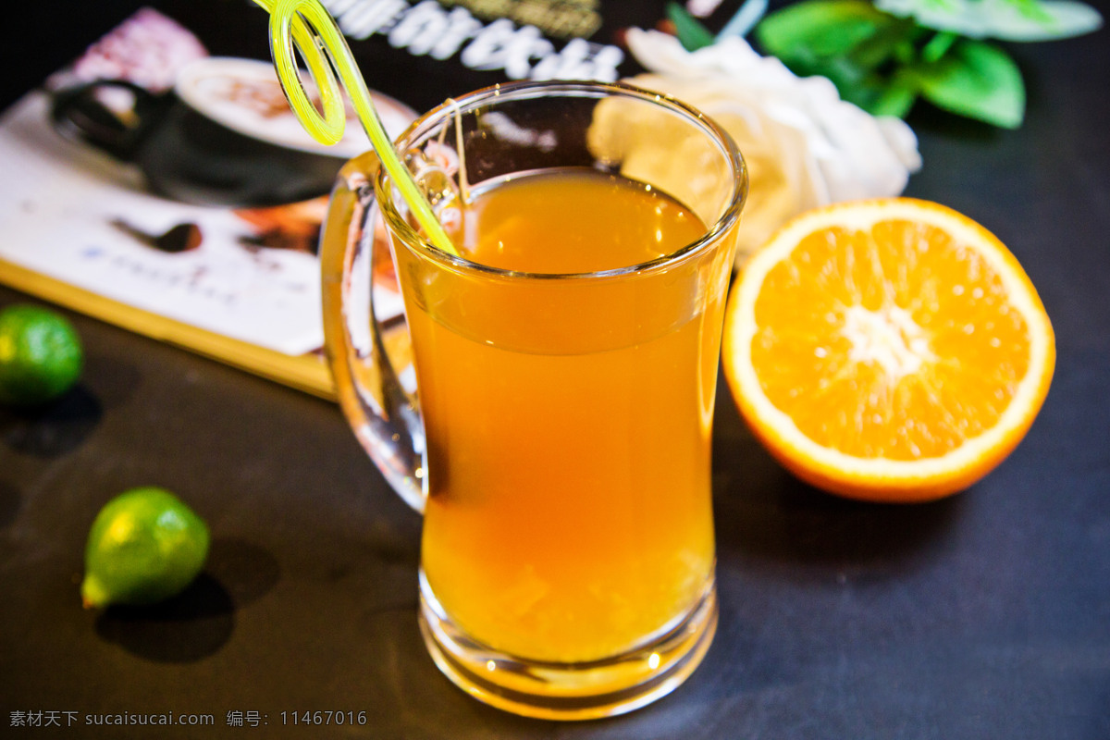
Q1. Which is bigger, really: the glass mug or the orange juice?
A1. glass mug

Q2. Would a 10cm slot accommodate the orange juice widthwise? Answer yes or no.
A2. yes

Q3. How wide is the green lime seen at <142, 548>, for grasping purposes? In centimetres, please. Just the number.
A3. 2.7

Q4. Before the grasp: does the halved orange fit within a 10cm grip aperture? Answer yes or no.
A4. yes

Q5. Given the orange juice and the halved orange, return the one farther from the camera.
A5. halved orange

